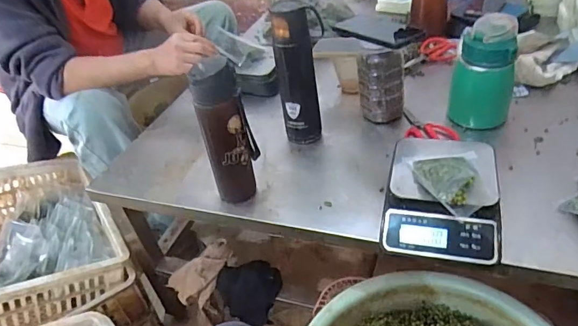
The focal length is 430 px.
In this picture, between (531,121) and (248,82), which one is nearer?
(531,121)

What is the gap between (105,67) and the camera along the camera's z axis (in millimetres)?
943

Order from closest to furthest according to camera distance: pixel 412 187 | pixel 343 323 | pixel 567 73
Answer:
pixel 412 187 → pixel 343 323 → pixel 567 73

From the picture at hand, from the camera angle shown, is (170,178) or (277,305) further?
(277,305)

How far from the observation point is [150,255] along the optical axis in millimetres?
899

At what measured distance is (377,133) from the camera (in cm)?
80.7

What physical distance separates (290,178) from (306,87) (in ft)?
0.533

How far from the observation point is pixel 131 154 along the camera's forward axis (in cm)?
84.3

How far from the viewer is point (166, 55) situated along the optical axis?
2.987 feet

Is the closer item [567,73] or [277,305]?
[567,73]

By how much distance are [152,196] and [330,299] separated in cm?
35.1

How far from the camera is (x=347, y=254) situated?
1.148 metres

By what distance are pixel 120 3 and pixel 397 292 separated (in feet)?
3.336

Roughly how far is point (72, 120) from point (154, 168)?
10.46 inches

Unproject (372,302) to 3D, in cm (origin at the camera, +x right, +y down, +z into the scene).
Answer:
(13.2, 22.1, 67.6)

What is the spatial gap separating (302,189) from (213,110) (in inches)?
7.97

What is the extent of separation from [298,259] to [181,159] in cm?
48.3

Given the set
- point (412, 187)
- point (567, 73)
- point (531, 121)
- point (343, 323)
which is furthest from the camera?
point (567, 73)

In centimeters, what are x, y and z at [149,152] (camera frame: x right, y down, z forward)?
(-27.0, -2.0, 84.3)

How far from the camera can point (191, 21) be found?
42.82 inches

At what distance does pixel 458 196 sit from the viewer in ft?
1.835

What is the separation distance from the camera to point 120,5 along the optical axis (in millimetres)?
1176

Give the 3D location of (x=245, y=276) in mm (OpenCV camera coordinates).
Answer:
(-84, 221, 837)
